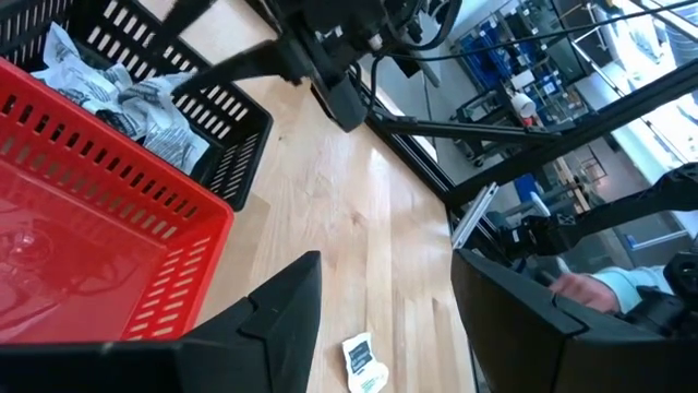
With respect to the TCP, which is closer, the square packet at (363, 366) or the red tray at (132, 218)? Answer: red tray
